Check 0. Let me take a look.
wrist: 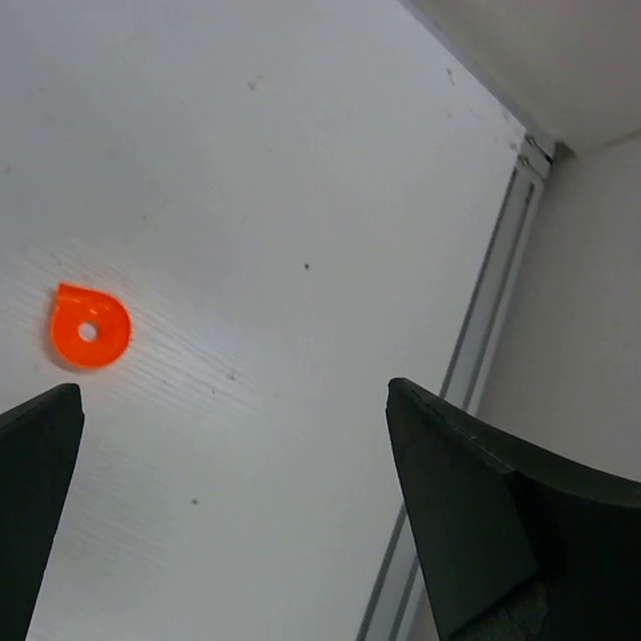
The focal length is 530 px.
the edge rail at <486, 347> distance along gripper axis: 22.3 cm
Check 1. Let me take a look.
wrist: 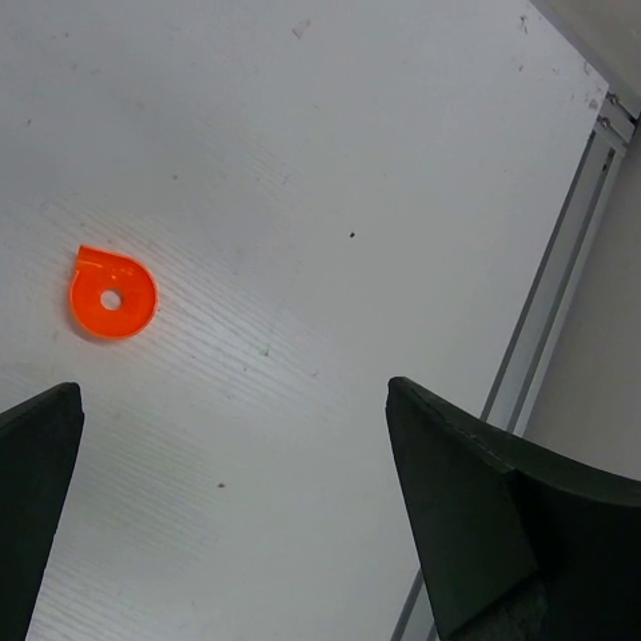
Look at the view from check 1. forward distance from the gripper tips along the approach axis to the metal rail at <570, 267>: 25.8 cm
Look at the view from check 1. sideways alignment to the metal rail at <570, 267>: right 29.2 cm
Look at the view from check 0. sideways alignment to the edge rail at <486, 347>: right 23.0 cm
